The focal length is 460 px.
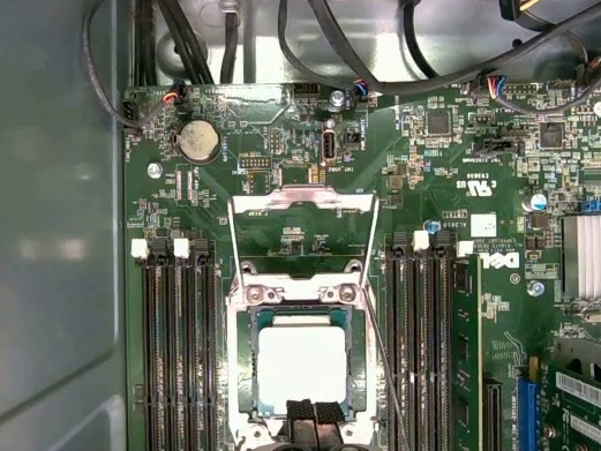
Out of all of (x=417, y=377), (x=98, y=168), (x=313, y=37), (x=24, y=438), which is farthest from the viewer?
(x=313, y=37)

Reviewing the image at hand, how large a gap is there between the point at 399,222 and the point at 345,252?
0.032 m

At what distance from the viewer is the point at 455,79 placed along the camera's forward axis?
0.231 meters

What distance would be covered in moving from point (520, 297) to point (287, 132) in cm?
14.7

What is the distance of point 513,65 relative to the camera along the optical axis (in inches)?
9.87

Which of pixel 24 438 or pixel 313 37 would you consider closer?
pixel 24 438

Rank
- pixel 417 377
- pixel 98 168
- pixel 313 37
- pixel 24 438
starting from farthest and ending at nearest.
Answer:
pixel 313 37 > pixel 417 377 > pixel 98 168 > pixel 24 438

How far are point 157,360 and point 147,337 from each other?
13 mm

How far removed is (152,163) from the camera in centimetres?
23.4

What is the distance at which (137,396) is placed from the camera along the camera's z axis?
0.227 meters

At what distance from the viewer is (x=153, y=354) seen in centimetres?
22.8

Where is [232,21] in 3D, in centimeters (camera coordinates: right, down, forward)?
(-3.7, -11.2, 25.2)

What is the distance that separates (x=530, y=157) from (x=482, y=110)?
0.034m

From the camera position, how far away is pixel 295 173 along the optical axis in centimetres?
23.6

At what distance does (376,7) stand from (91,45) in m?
0.150

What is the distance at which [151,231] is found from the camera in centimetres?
23.3

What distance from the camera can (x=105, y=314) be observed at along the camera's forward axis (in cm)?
21.3

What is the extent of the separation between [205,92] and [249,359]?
0.139 m

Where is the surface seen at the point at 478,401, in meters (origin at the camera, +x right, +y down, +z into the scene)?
(0.079, 0.079, 0.202)

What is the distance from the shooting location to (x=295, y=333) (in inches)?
8.81

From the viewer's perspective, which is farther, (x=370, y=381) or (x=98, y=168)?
(x=370, y=381)

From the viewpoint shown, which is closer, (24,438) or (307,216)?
(24,438)

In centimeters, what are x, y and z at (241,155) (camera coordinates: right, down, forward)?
(-3.0, -3.6, 23.5)
